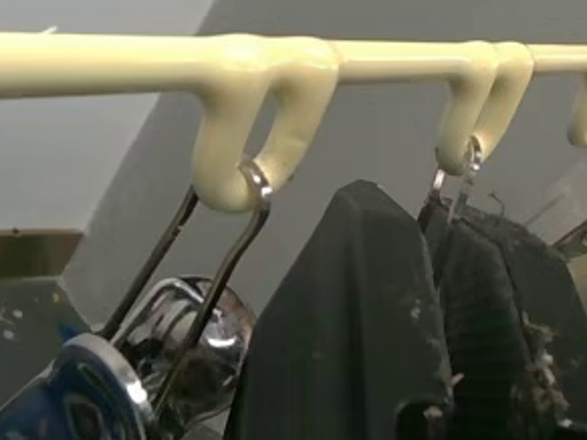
The camera sees pixel column 222, row 5 at a depth of 106 centimeters.
The 3D distance between pixel column 299, row 307 and pixel column 408, row 291 comes to 1 centimeter.
The Euclidean distance from pixel column 553, row 263 to pixel column 356, row 51 measures 4 centimeters.
The straight-line distance between pixel column 222, row 5 and pixel column 412, row 61 is 101 centimeters.
Checking pixel column 356, row 51 against pixel column 408, row 291, the farther from the camera turns out to be pixel column 356, row 51.
Between pixel column 412, row 61 and pixel column 553, row 263, the object deeper in the scene is pixel column 412, row 61.
Measured from the camera, pixel column 299, row 307 is 7 centimeters away.
From where the picture was taken, pixel column 386, row 358 is about 6 centimeters away.
